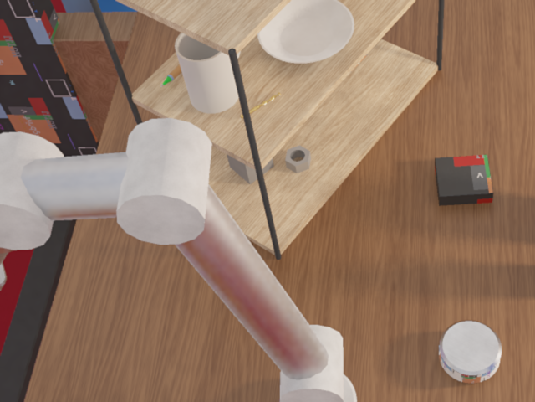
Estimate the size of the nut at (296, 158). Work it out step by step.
Actual size ≈ 4.1 cm
Endpoints: (286, 156), (309, 161)
Apparent size = sqrt((309 - 286)^2 + (161 - 156)^2) = 24 px
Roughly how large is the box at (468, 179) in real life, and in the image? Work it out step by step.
Actual size ≈ 8.5 cm
Endpoints: (436, 182), (490, 178)
Apparent size = sqrt((490 - 436)^2 + (182 - 178)^2) = 54 px
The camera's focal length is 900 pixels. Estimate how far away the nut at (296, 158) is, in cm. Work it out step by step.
Depth = focal length * actual size / apparent size = 900 * 4.1 / 24 = 153.7 cm
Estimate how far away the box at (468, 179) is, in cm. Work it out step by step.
Depth = focal length * actual size / apparent size = 900 * 8.5 / 54 = 141.7 cm
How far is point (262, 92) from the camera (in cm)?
130.6
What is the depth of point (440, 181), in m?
1.43
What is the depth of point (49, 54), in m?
2.17
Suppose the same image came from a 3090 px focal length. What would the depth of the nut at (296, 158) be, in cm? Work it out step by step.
Depth = focal length * actual size / apparent size = 3090 * 4.1 / 24 = 527.9 cm
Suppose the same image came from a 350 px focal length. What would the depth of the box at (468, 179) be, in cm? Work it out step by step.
Depth = focal length * actual size / apparent size = 350 * 8.5 / 54 = 55.1 cm
